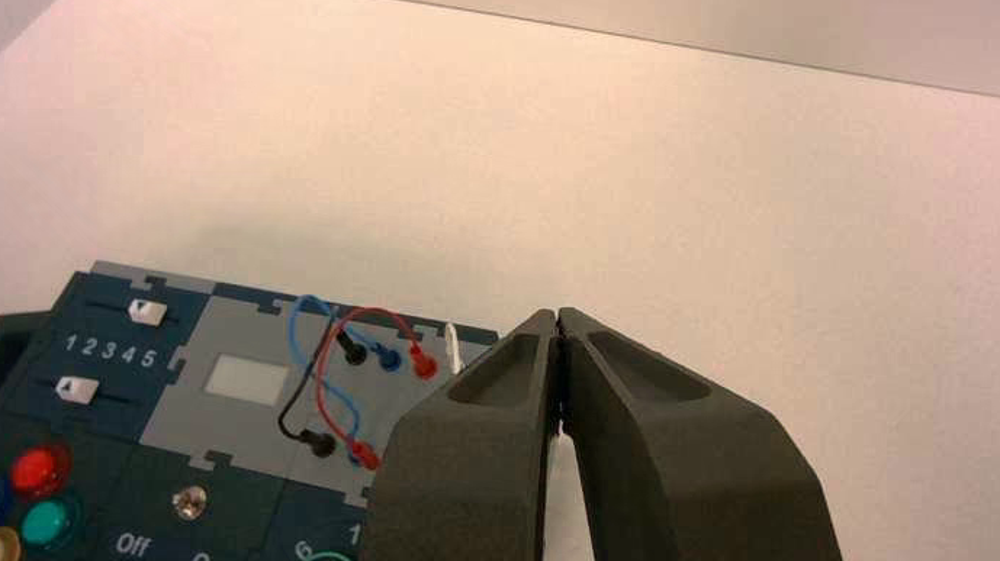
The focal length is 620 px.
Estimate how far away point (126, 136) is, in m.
0.620
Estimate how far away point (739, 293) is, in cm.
47.0
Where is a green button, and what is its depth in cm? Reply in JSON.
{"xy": [50, 515], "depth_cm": 33.8}
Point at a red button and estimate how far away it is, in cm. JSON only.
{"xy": [41, 467], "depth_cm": 34.9}
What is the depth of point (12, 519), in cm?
33.9
